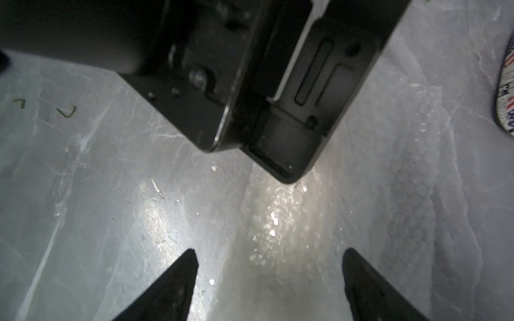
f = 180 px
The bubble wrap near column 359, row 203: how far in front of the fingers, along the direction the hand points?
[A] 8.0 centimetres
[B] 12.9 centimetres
[A]

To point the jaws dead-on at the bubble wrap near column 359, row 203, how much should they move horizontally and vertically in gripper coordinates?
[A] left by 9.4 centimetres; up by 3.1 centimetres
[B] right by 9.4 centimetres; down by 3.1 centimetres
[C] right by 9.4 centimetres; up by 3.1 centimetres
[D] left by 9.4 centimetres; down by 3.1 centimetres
[B]

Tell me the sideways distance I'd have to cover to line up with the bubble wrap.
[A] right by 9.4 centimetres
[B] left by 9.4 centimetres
[A]

